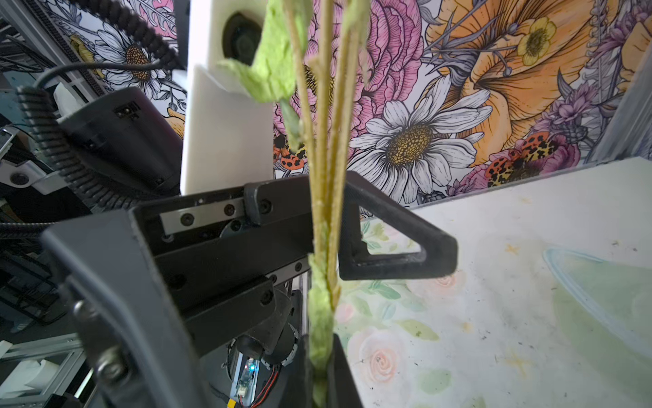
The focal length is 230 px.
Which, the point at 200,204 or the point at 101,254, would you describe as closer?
the point at 101,254

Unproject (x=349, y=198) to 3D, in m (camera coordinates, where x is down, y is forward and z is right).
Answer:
(-0.009, 0.129, 0.017)

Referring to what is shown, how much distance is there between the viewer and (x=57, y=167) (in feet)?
0.376

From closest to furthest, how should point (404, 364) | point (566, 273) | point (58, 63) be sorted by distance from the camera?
point (404, 364), point (566, 273), point (58, 63)

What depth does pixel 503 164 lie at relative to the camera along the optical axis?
1.804ft

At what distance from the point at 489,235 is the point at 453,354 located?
0.235 meters

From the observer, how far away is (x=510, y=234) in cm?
43.3

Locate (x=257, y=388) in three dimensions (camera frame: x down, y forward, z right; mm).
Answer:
(255, 362, -98)

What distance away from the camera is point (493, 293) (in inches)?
14.50

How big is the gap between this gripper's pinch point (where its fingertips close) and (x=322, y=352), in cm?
1.7

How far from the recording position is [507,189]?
20.12 inches

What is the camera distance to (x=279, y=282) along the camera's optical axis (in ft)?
0.453

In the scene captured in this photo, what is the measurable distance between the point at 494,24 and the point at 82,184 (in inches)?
22.69

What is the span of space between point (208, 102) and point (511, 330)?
17.50 inches

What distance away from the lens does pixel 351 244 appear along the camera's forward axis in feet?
0.466

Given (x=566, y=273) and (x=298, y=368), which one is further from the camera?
(x=566, y=273)

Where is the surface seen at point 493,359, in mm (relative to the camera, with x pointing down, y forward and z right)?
(182, 311, 238)

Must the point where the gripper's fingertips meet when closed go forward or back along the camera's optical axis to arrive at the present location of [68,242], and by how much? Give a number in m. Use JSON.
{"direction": "back", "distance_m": 0.029}

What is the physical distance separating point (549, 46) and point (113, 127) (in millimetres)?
644

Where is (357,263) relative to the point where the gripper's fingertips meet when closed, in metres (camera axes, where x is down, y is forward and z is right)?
(-0.023, 0.045, 0.024)

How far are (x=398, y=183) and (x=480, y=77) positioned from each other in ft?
0.803

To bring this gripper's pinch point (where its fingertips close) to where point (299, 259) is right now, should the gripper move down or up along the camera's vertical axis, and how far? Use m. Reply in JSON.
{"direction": "up", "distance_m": 0.024}

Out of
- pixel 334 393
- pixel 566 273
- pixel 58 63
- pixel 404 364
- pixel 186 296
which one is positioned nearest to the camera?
pixel 334 393

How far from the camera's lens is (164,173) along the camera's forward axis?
152 millimetres

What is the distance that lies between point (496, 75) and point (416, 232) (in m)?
0.514

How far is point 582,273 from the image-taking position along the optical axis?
13.88 inches

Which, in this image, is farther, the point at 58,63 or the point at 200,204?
the point at 58,63
